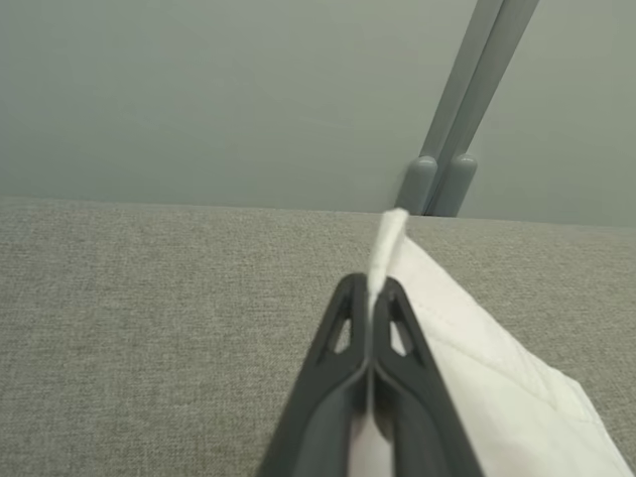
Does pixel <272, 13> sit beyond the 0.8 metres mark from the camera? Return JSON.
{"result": false}
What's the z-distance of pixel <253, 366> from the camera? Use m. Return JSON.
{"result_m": 0.185}
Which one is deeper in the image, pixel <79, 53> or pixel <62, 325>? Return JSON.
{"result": "pixel <79, 53>"}
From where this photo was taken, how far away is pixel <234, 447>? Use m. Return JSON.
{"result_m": 0.161}
